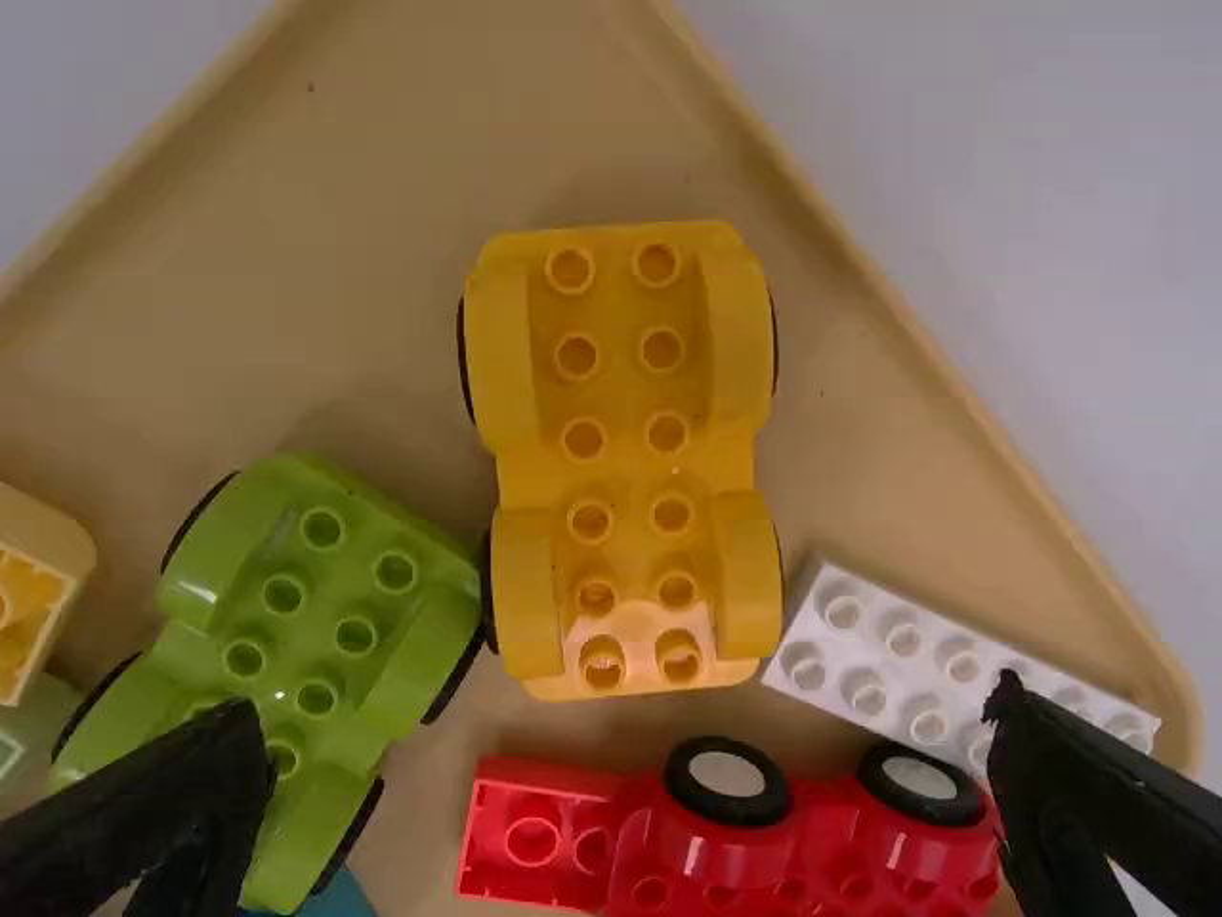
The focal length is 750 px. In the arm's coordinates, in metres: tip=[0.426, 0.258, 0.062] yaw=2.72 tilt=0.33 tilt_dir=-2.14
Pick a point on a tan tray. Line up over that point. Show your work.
Tan tray: pixel (382, 144)
Where the gripper would land: (616, 601)
Error right in the picture: about -0.047 m
Error up in the picture: about 0.093 m
Picture right, in the arm's axes = (cos(yaw), sin(yaw)) = (cos(2.72), sin(2.72)) = (-0.912, 0.409)
Picture up, in the arm's axes = (-sin(yaw), cos(yaw)) = (-0.409, -0.912)
Move = error right * picture right + error up * picture up = -0.047 * (-0.912, 0.409) + 0.093 * (-0.409, -0.912) = (0.005, -0.104) m
Target = tip + move = (0.426, 0.258) + (0.005, -0.104) = (0.431, 0.154) m
Length of the move = sqrt(0.005^2 + (-0.104)^2) = 0.104 m
Lined up before moving (within 0.02 m)? 0.104 >= 0.02, so no
